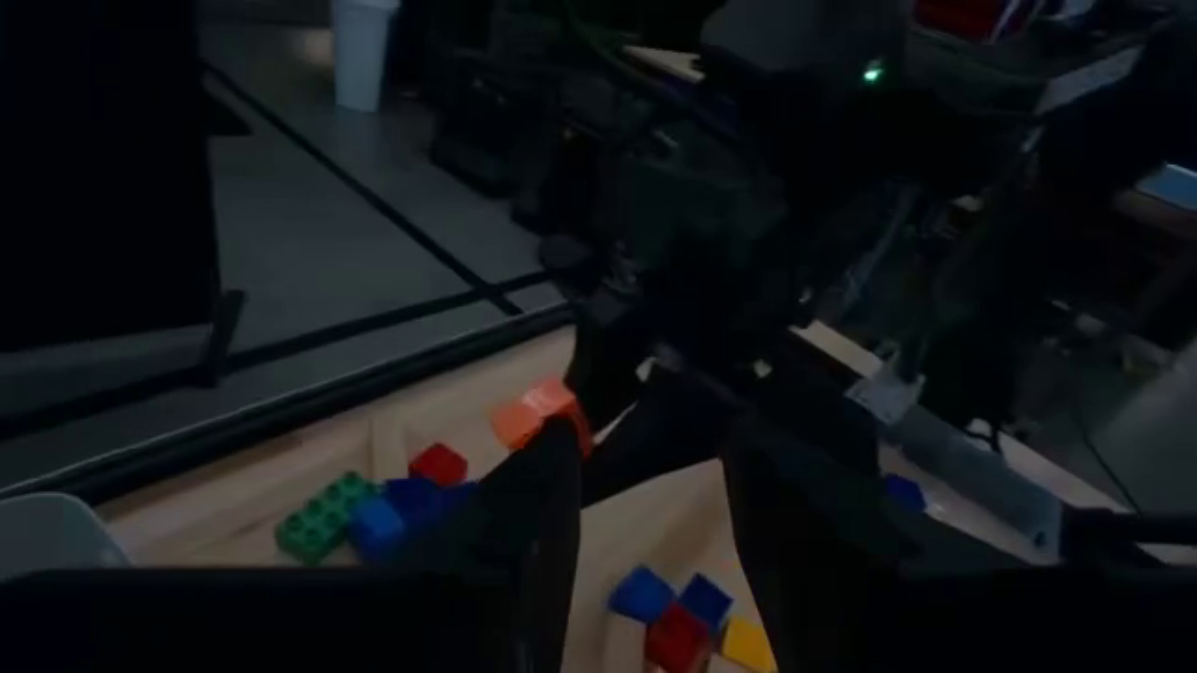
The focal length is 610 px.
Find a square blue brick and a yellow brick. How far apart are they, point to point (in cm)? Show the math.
Square blue brick: pixel (642, 597), depth ≈ 40.8 cm
Yellow brick: pixel (745, 642), depth ≈ 40.3 cm
Difference in the image plane ≈ 7.4 cm
Depth difference = 40.8 - 40.3 = 0.5 cm
Straight-line distance = sqrt(difference in the image plane^2 + depth difference^2) = sqrt(7.4^2 + 0.5^2) = 7.4 cm
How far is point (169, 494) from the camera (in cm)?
39.5
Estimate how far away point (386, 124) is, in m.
3.35
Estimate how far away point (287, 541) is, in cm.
37.7
